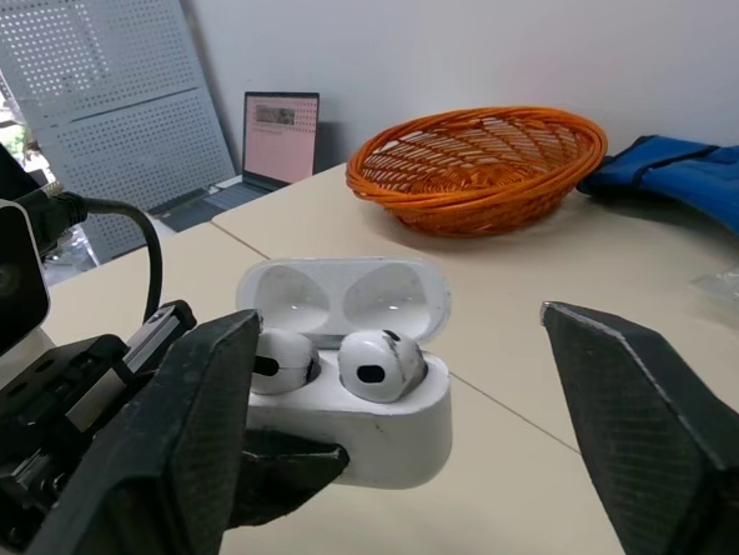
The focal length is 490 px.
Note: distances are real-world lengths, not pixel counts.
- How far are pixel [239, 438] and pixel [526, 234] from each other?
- The distance is about 0.483 meters.
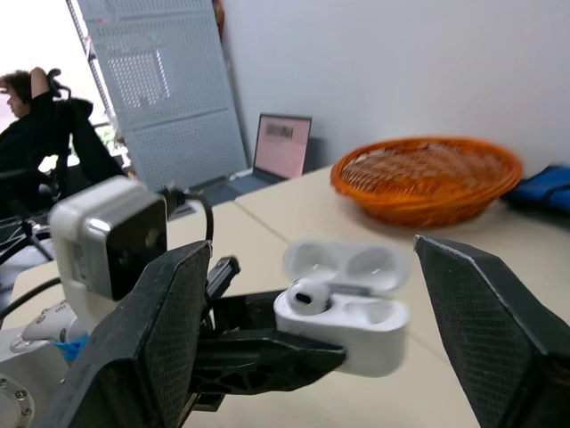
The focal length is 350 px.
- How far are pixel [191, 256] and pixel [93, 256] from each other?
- The distance is about 0.090 meters.
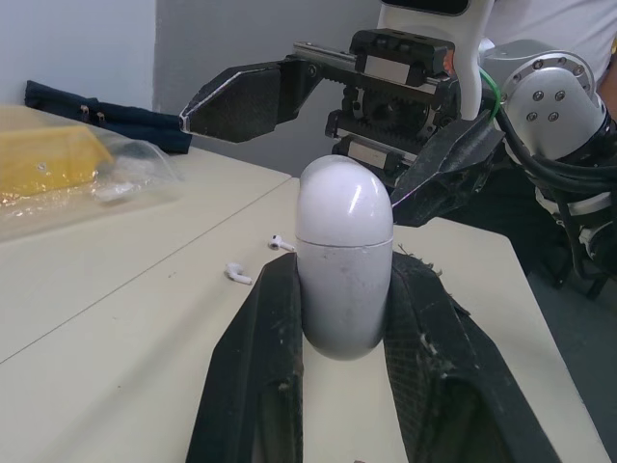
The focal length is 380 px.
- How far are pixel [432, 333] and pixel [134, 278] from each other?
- The distance is about 0.312 meters.
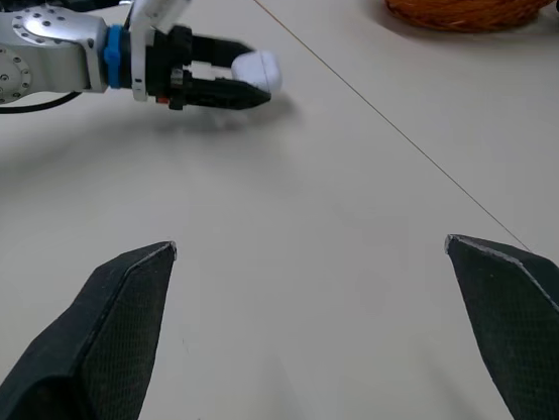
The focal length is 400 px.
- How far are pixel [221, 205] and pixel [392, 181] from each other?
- The distance is about 0.135 meters.
